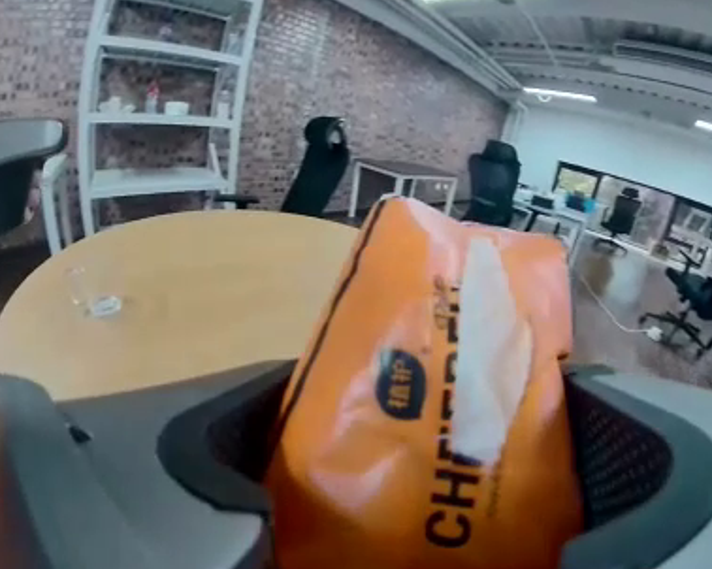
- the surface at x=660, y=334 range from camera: 1.59m
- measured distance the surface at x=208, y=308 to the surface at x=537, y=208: 2.35m
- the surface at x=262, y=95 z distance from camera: 2.20m
